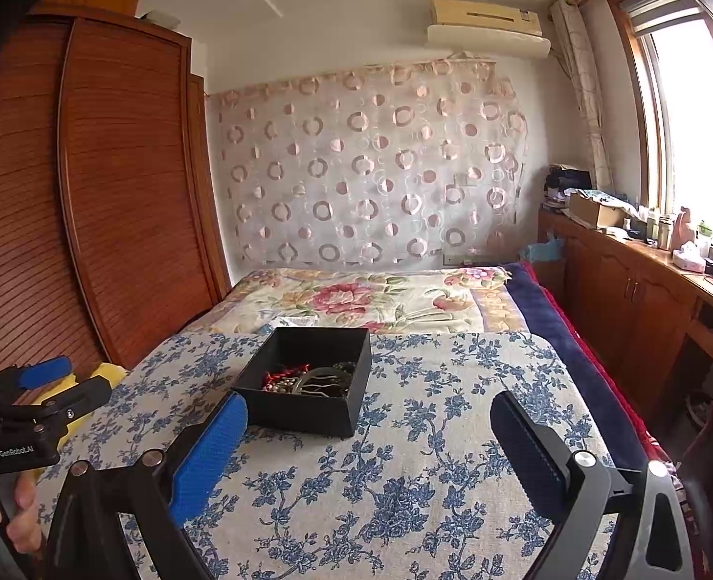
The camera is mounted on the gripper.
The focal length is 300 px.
1. Does the camera see point (482,502) from a shorter distance than point (516,320)? Yes or no?
Yes
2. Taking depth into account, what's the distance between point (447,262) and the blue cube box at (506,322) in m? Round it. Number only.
Not visible
